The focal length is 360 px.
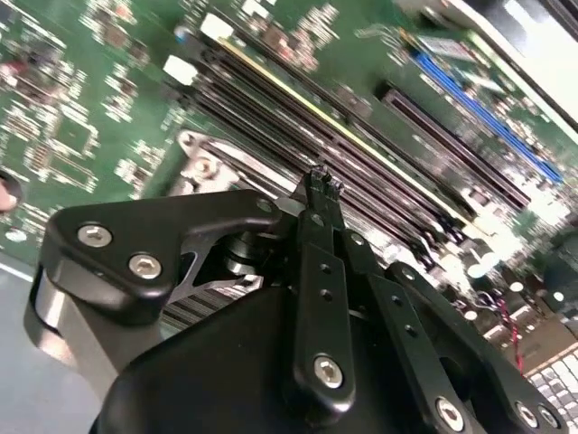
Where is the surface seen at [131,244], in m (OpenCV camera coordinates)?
(-0.034, 0.007, 0.077)

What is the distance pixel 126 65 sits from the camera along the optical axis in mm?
149

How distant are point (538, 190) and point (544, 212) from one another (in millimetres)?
14

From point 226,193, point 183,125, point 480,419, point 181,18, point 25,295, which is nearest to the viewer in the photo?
point 480,419

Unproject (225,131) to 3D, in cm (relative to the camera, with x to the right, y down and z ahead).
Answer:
(-2.8, -3.7, 16.2)

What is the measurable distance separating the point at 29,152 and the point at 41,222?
1.58 inches

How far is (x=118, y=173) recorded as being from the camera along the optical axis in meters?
0.173

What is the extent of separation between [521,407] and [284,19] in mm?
144

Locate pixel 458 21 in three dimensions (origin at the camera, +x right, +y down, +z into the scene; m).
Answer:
(0.041, -0.046, 0.085)

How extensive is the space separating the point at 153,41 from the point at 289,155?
7.3 centimetres

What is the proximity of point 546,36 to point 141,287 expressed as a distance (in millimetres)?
102

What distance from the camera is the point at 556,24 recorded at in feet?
0.256

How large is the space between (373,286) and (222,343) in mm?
45

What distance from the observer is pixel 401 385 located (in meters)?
0.071

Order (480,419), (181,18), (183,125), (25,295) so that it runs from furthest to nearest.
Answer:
(25,295)
(183,125)
(181,18)
(480,419)

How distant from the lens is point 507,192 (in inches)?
6.48

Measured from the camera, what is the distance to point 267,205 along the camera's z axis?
0.118 metres

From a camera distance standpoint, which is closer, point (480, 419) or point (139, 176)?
point (480, 419)

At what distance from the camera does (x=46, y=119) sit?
0.160 m

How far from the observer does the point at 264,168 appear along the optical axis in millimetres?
168

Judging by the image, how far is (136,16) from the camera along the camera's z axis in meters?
0.140
